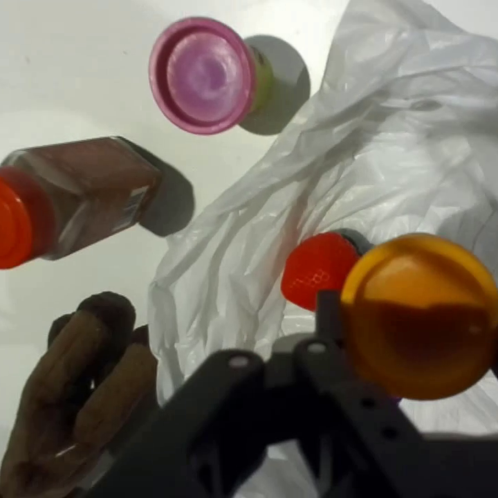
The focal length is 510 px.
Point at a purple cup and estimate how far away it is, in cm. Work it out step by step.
Position in the image: (203, 71)
Edge pixels: (149, 76), (256, 76)
Apparent span = 256 - 149 = 107 px
True span: about 5.0 cm
Depth = focal length * true span / apparent span = 510 * 5.0 / 107 = 23.8 cm
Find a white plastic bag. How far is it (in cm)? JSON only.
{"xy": [455, 139], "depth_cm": 26.3}
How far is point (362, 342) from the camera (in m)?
0.153
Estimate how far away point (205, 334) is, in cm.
30.9
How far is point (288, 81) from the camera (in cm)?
27.6
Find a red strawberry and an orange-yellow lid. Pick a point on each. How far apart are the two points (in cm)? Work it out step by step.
Red strawberry: at (320, 261), depth: about 26.7 cm
Orange-yellow lid: at (421, 303), depth: about 15.1 cm
Difference across the image: about 3.2 cm
Depth difference = 26.7 - 15.1 = 11.6 cm
Distance = sqrt(difference across the image^2 + depth difference^2) = sqrt(3.2^2 + 11.6^2) = 12.0 cm
